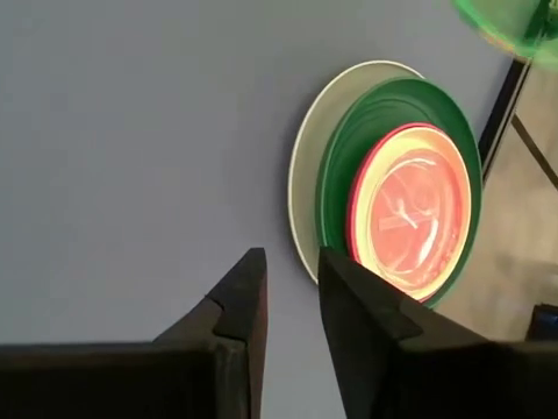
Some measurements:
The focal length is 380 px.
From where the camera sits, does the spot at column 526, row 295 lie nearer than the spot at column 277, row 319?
Nope.

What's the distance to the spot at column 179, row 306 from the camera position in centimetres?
30.3 cm.

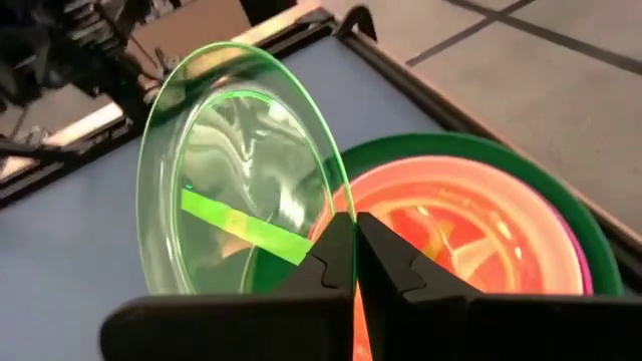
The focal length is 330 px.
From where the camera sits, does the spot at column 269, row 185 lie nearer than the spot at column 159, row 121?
Yep.

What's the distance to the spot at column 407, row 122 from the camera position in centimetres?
38.3 cm.

